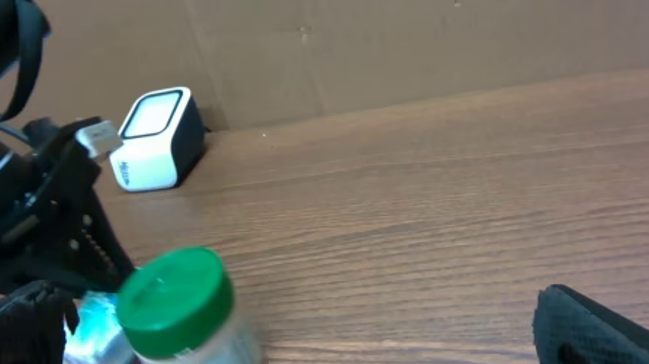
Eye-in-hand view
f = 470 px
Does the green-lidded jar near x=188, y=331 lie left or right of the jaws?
left
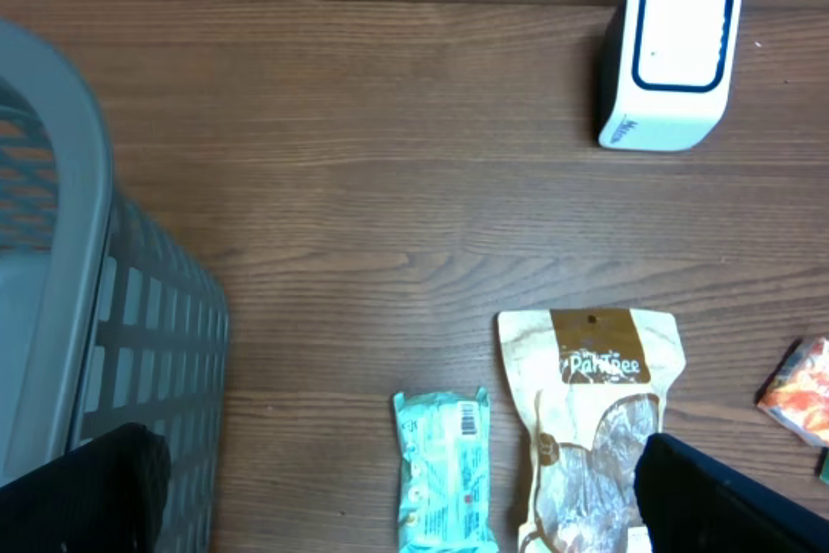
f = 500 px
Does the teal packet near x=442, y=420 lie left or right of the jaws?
right
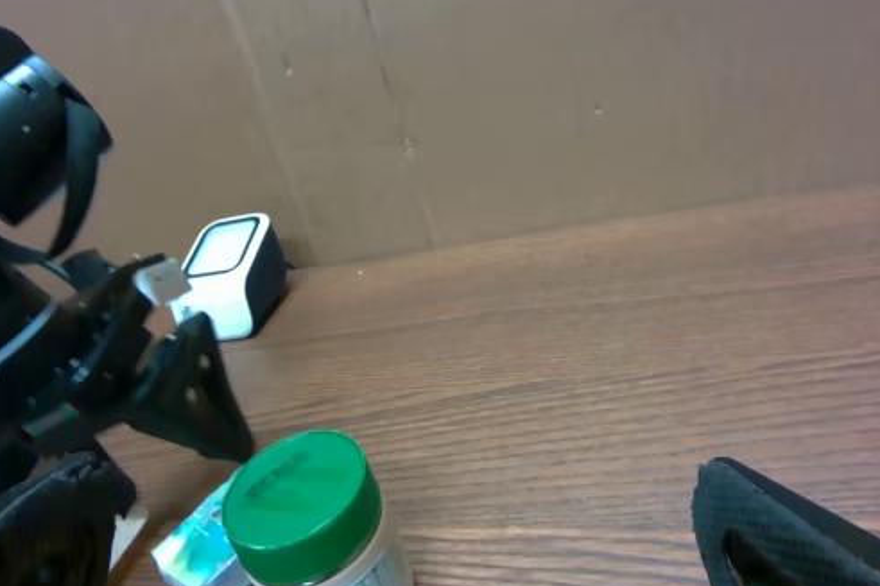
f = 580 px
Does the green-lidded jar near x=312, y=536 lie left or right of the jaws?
left
